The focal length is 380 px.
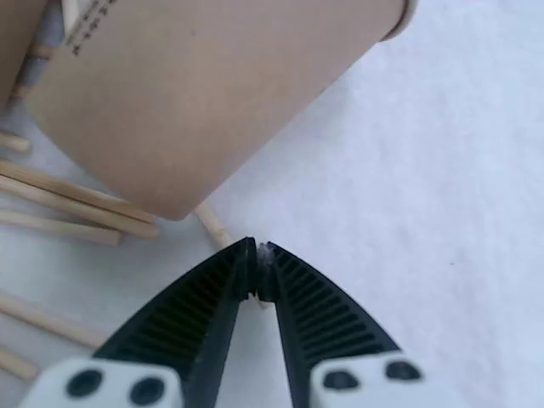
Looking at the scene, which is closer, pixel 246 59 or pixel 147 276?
pixel 246 59

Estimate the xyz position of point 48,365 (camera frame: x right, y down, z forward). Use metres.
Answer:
(-0.082, 0.062, 0.144)

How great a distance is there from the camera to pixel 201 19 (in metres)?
0.093

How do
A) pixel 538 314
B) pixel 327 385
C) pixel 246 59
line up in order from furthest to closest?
pixel 538 314 → pixel 246 59 → pixel 327 385

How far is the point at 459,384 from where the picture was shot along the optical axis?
0.449ft

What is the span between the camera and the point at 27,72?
0.519 feet

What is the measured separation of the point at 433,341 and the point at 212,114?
10.9cm

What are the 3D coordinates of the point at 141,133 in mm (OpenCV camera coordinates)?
(-33, -17, 101)

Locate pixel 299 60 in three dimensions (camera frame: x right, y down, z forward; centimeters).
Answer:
(0.8, -3.6, 10.2)

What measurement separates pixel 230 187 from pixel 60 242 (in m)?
0.069

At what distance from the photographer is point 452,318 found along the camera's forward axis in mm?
139

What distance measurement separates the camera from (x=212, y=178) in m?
0.115

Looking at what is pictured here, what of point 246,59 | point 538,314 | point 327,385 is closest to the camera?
point 327,385

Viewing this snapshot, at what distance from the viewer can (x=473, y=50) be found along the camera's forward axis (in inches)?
5.61

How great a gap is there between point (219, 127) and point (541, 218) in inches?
4.74

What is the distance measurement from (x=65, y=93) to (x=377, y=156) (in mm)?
105

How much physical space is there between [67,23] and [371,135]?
128 mm

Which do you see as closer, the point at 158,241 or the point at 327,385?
the point at 327,385

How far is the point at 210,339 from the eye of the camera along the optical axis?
0.092 meters

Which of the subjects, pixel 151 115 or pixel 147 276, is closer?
pixel 151 115

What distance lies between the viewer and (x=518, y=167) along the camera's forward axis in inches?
5.56

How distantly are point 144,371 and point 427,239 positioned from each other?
0.105m

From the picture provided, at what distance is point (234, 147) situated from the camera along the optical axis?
0.110 meters
